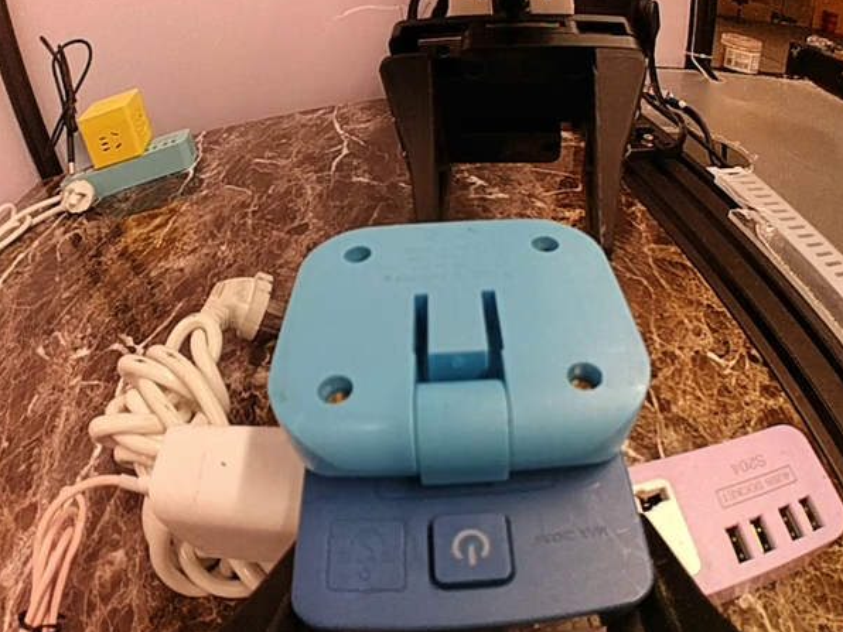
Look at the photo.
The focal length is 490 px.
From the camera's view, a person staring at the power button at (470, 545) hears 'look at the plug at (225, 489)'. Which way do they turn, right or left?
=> left
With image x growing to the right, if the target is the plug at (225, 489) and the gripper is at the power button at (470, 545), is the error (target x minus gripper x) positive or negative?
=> negative
